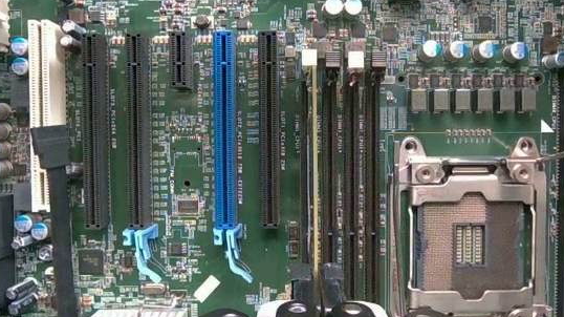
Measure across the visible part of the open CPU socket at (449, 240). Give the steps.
Real size: about 7.5 cm
Edges: (395, 242), (548, 237)
Size in the image = sqrt((548 - 395)^2 + (242 - 237)^2) = 153 px
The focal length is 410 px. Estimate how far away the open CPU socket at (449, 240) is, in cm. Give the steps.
Distance from the camera = focal length * real size / size in the image = 410 * 7.5 / 153 = 20.1 cm
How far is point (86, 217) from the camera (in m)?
0.192
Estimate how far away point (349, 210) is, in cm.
19.8
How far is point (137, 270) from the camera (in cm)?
20.0
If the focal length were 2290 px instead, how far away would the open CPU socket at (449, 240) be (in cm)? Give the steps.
Distance from the camera = focal length * real size / size in the image = 2290 * 7.5 / 153 = 112.3 cm
